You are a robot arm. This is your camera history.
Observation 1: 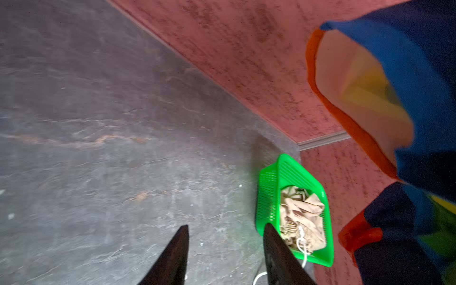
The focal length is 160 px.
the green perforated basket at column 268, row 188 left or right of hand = right
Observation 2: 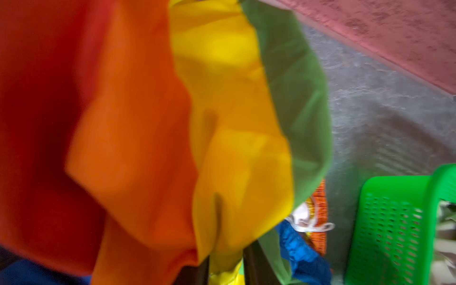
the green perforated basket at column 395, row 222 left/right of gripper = right
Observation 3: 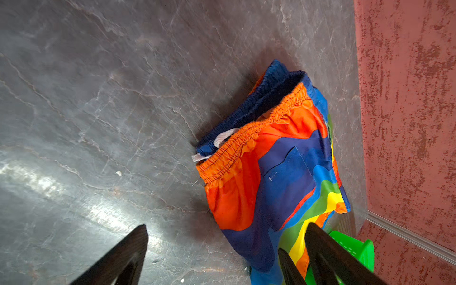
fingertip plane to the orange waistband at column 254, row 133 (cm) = 10
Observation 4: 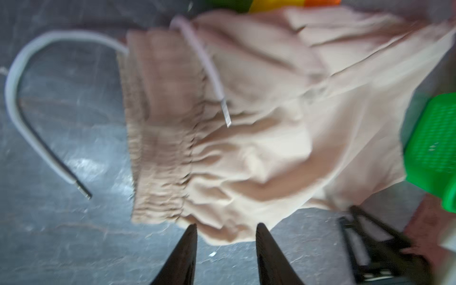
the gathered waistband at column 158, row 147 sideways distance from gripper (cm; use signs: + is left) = +5
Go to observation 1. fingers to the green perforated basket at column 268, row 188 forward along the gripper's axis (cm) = 30
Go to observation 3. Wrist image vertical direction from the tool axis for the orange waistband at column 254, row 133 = up
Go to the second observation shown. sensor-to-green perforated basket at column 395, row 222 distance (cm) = 22
